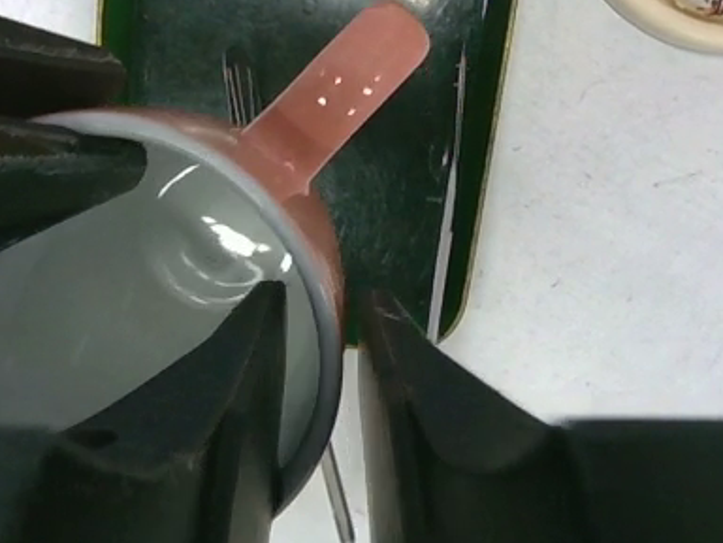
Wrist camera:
Q: What distance separates the spot at pixel (x=74, y=72) from the camera, in centimeters? Format: JSON
A: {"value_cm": 10.0}
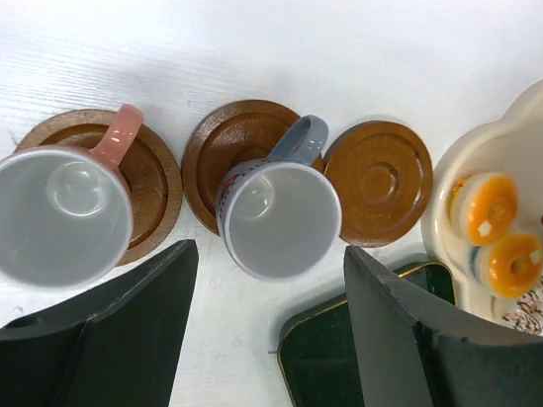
Q: What distance separates the spot at pixel (x=64, y=224) from the camera, in centimeters? Format: JSON
A: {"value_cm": 24.6}
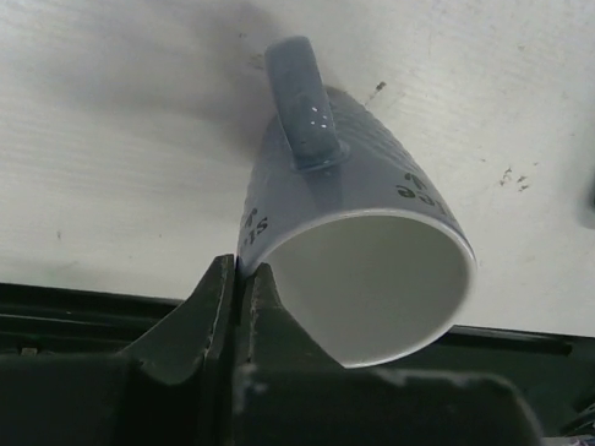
Q: What distance separates the spot at pixel (x=478, y=445) from the camera, in centimeters? Format: JSON
A: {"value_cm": 3.1}
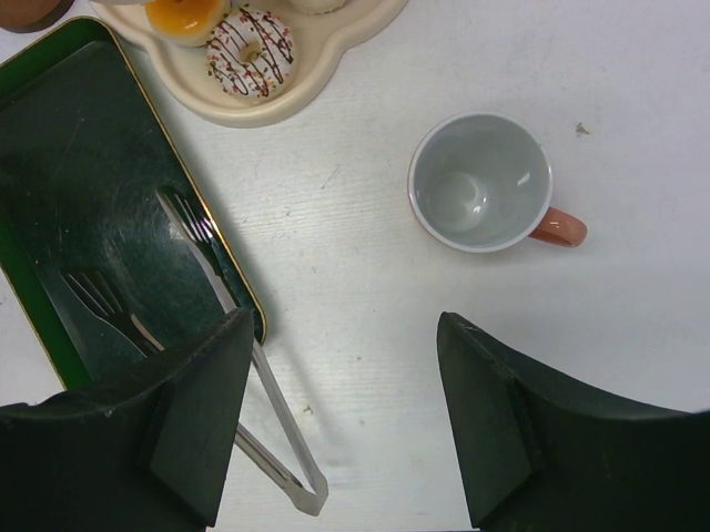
Q: What distance separates the spot at pixel (x=385, y=101) from the camera, in centimeters? Format: JSON
A: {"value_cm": 35.1}
